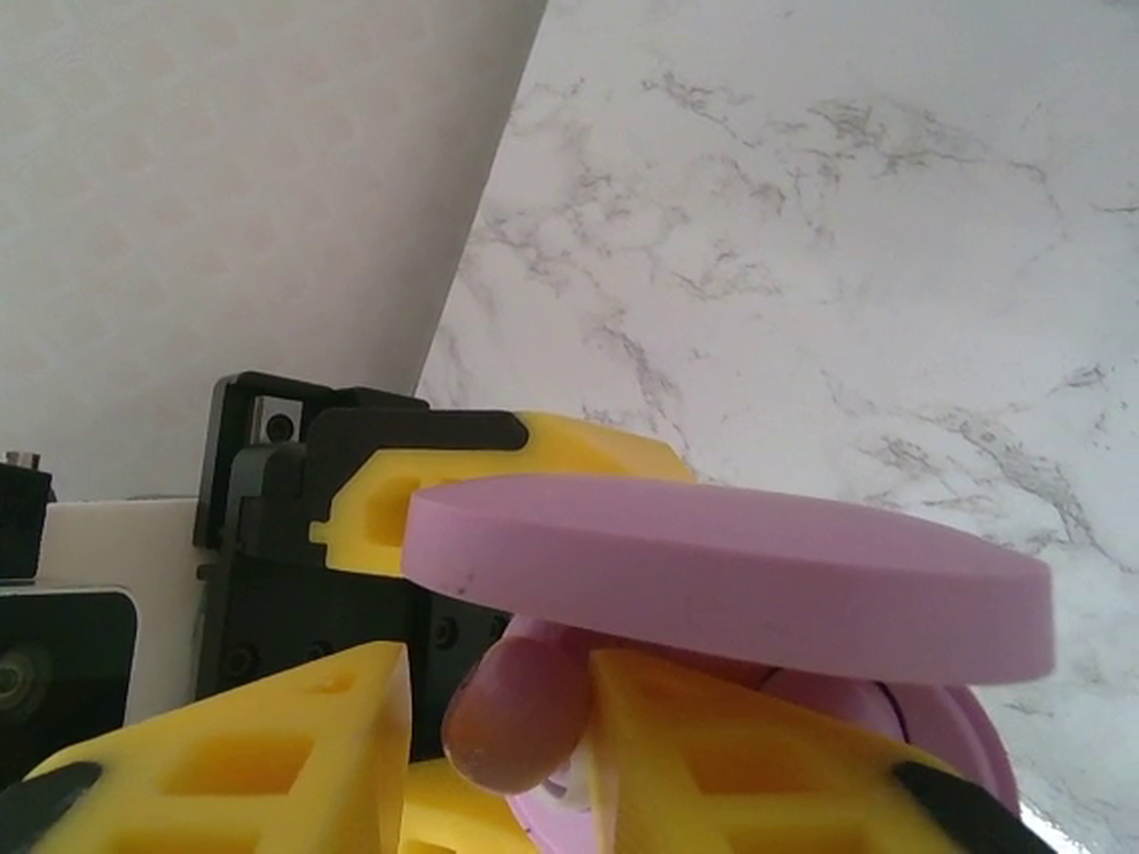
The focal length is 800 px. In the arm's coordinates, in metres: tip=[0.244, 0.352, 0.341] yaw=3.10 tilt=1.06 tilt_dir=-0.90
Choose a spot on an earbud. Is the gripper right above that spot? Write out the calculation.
Earbud: pixel (527, 714)
Spot straight below the gripper: (499, 679)
Offset right in the image ≈ 0.009 m
Offset up in the image ≈ -0.003 m
Image right, in the arm's axes = (cos(yaw), sin(yaw)) = (cos(3.10), sin(3.10)) = (-0.999, 0.042)
Image up, in the arm's axes = (-sin(yaw), cos(yaw)) = (-0.042, -0.999)
Move = offset right × image right + offset up × image up = 0.009 × (-0.999, 0.042) + (-0.003) × (-0.042, -0.999) = (-0.009, 0.003) m
New position = tip + move = (0.244, 0.352) + (-0.009, 0.003) = (0.235, 0.355) m
Distance to move = √((-0.009)² + 0.003²) = 0.009 m
Lined up (within 0.02 m)? 0.009 < 0.02, so yes
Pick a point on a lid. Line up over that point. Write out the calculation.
Lid: pixel (718, 575)
Spot straight below the gripper: (499, 679)
Offset right in the image ≈ 0.040 m
Offset up in the image ≈ 0.011 m
Image right, in the arm's axes = (cos(yaw), sin(yaw)) = (cos(3.10), sin(3.10)) = (-0.999, 0.042)
Image up, in the arm's axes = (-sin(yaw), cos(yaw)) = (-0.042, -0.999)
Move = offset right × image right + offset up × image up = 0.040 × (-0.999, 0.042) + 0.011 × (-0.042, -0.999) = (-0.040, -0.009) m
New position = tip + move = (0.244, 0.352) + (-0.040, -0.009) = (0.204, 0.343) m
Distance to move = √((-0.040)² + (-0.009)²) = 0.041 m
Lined up already (within 0.02 m)? 0.041 ≥ 0.02, so no
